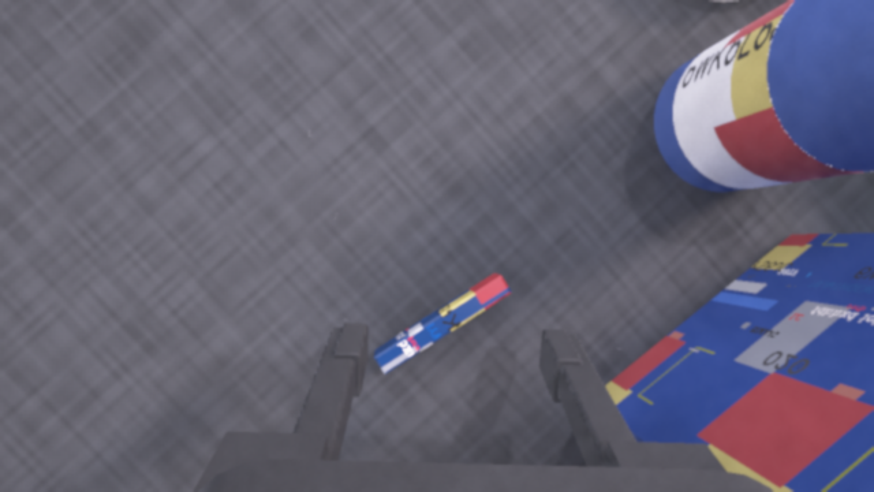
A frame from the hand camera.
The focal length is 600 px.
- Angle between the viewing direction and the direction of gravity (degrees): 5 deg
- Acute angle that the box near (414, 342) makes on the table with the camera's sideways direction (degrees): 32 deg
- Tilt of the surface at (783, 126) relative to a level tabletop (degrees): 89 deg
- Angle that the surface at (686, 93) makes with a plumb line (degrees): 0 deg
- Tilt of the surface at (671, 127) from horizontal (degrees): 89 deg
